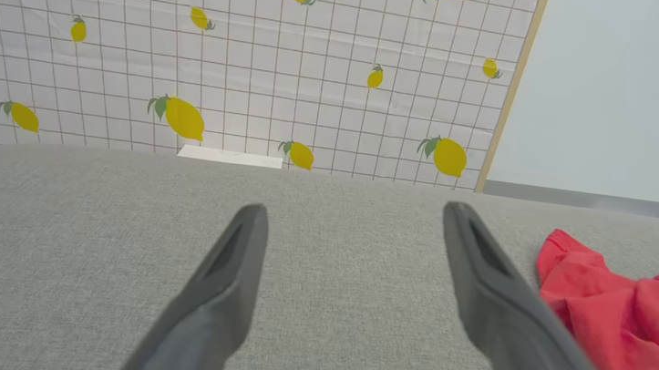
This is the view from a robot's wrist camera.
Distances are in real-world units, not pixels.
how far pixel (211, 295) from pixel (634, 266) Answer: 17.2 in
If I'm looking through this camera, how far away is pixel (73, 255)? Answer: 11.9 in
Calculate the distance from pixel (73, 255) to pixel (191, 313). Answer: 10.7 in
